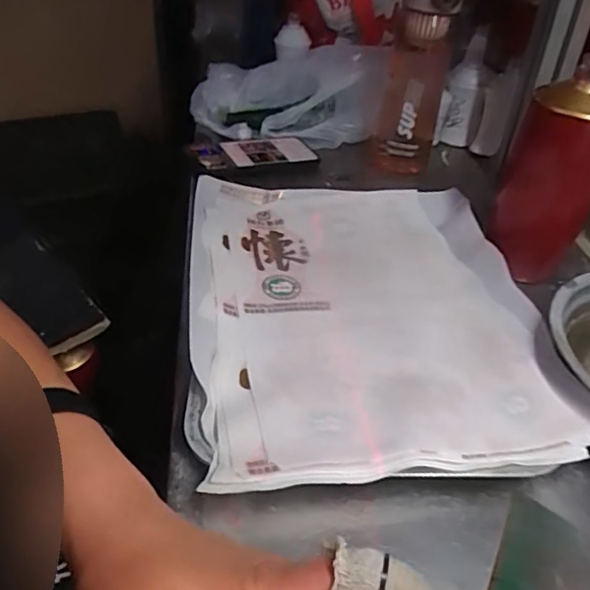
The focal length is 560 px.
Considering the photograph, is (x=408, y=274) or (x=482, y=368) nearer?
(x=482, y=368)

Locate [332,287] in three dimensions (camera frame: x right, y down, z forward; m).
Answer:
(0.033, -0.007, 0.507)

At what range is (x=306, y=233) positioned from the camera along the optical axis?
1.826 feet

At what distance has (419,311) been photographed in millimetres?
490

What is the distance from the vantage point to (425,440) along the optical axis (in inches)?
14.14

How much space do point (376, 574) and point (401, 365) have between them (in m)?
0.24

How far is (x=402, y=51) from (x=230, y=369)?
0.47 metres

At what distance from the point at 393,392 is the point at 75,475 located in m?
0.23

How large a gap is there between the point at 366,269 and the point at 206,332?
0.589ft

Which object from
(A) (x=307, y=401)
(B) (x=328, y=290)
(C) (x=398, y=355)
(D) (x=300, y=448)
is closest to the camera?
(D) (x=300, y=448)

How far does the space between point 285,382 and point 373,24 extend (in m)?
0.47

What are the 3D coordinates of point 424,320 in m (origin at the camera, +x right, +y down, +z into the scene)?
(0.110, 0.021, 0.481)

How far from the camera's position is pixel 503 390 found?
41.5 centimetres

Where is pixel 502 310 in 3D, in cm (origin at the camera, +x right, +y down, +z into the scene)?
(17.2, 1.3, 46.7)

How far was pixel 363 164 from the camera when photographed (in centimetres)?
69.7

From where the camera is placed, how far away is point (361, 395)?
407mm

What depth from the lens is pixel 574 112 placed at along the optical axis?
0.43 m

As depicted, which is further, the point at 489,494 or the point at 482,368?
the point at 482,368

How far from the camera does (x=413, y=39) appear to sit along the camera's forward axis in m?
0.63

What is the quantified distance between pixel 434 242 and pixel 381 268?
69 millimetres

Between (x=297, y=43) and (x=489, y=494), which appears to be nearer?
(x=489, y=494)

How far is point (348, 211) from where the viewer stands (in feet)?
1.94

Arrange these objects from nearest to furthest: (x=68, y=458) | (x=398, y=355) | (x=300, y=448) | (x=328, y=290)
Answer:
(x=68, y=458), (x=300, y=448), (x=398, y=355), (x=328, y=290)
